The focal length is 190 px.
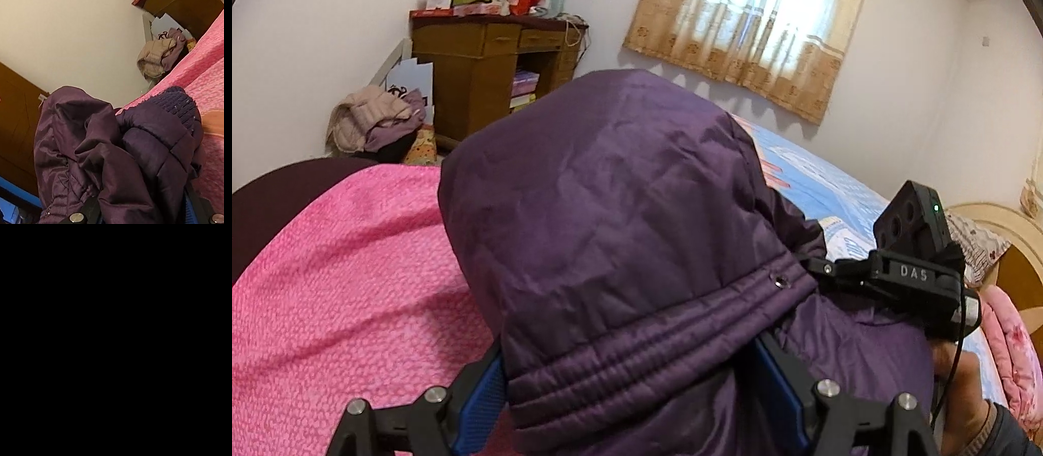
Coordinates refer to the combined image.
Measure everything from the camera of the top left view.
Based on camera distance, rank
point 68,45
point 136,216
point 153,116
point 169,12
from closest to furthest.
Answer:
point 136,216, point 153,116, point 169,12, point 68,45

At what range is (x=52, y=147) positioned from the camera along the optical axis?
5.78 inches

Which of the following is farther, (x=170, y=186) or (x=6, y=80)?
(x=6, y=80)

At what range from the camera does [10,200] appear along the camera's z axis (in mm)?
2995

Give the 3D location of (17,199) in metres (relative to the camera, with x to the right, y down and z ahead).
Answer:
(-1.918, 1.581, 3.007)

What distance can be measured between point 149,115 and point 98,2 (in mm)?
1716

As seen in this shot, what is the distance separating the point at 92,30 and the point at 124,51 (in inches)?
13.67

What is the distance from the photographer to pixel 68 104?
139mm

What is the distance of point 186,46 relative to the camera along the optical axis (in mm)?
1319

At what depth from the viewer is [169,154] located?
10.0 centimetres

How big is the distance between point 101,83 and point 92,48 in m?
0.329

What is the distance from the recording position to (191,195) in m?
0.086

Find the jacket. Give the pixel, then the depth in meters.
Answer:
(114, 156), 0.094 meters

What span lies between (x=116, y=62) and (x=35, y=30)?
0.821 m

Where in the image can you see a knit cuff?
(179, 104)

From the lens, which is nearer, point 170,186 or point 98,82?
point 170,186

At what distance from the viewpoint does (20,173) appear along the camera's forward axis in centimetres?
165.0

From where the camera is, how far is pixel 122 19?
5.123 ft

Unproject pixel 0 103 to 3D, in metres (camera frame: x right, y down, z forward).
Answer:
(-1.032, -0.102, 1.491)
